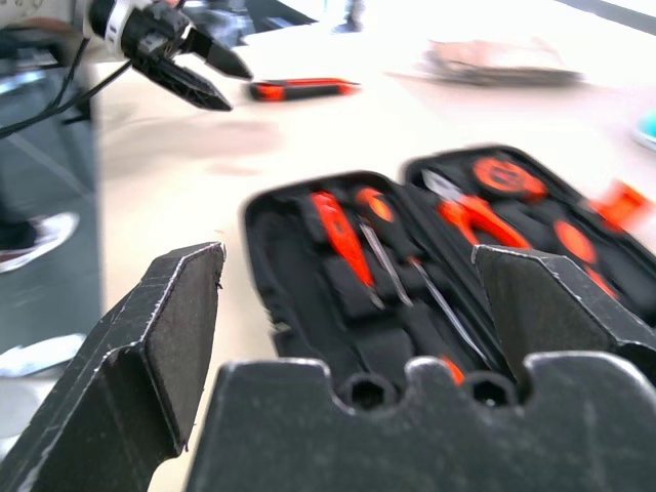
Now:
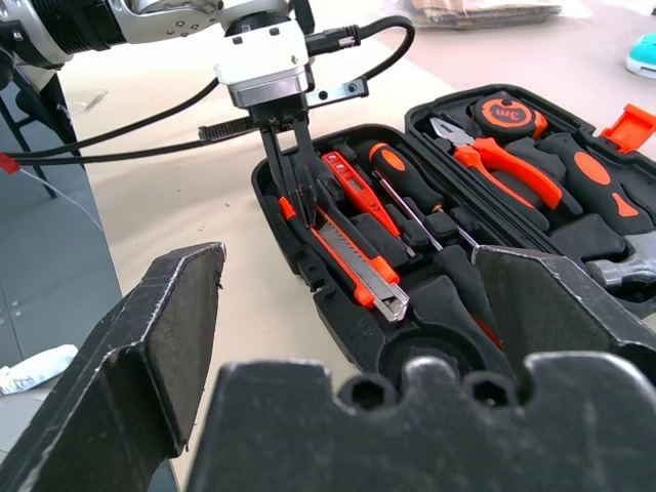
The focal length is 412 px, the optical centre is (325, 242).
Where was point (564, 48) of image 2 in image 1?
[579, 115]
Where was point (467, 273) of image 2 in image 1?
[426, 330]
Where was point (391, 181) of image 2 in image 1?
[373, 230]
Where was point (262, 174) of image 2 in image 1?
[253, 207]
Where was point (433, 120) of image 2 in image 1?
[428, 173]
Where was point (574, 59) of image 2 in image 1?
[587, 127]
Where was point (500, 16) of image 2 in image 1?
[520, 77]
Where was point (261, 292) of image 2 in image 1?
[230, 321]
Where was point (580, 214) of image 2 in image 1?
hidden
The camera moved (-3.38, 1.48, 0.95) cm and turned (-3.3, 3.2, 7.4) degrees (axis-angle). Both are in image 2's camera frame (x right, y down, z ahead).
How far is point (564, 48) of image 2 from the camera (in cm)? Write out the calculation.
Match in image 1: (579, 115)
Lens distortion: small
Corrected for the turn = (579, 115) rotated by (3.3, -3.2, -7.4) degrees = (534, 63)
Shift in x = 534 − 564 = -30 px
Pixels from centre = 534 − 325 = 209 px
Depth = (focal length × move right − pixels from centre × move ahead) / shift = (412 × (-3.38) − 209 × 0.95) / (-30) = (-1392.56 − 198.55) / (-30) = -1591.11 / (-30) = 53.0 cm
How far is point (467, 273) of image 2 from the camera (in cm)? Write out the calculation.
Match in image 1: (426, 330)
Lens distortion: small
Corrected for the turn = (426, 330) rotated by (3.3, -3.2, -7.4) degrees = (410, 293)
Shift in x = 410 − 467 = -57 px
Pixels from centre = 410 − 325 = 85 px
Depth = (focal length × move right − pixels from centre × move ahead) / shift = (412 × (-3.38) − 85 × 0.95) / (-57) = (-1392.56 − 80.75) / (-57) = -1473.31 / (-57) = 25.8 cm
